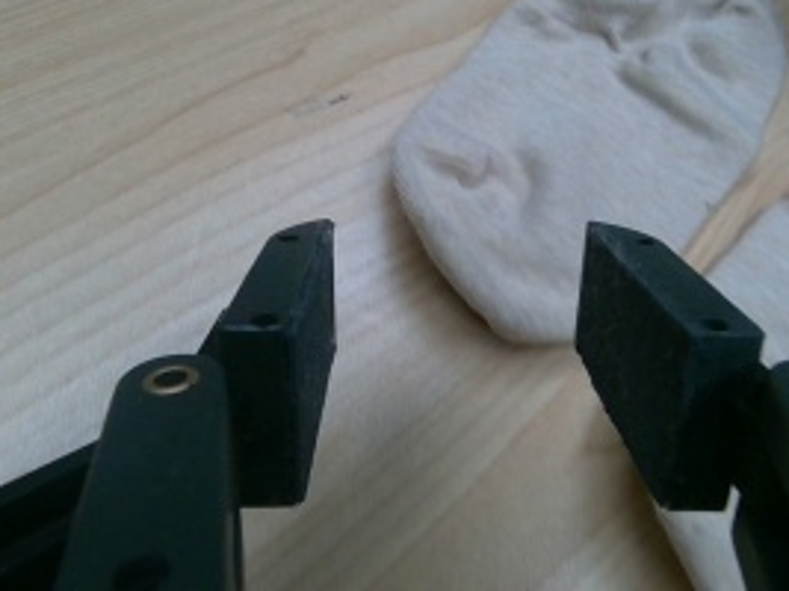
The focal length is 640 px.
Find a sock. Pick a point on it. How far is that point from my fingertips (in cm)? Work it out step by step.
Where the fingertips would meet: pixel (450, 279), depth ≈ 11.4 cm
Sock: pixel (592, 122), depth ≈ 18.7 cm
Ahead = object depth - fingertip depth = 18.7 - 11.4 = 7.3 cm
Right of the fingertips ≈ 4.8 cm
Down from the fingertips ≈ -4.1 cm
Total distance = sqrt(ahead^2 + right^2 + down^2) = sqrt(7.3^2 + 4.8^2 + (-4.1)^2) = 9.7 cm
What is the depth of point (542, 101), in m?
0.187
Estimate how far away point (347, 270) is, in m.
0.150
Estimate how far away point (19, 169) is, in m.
0.153
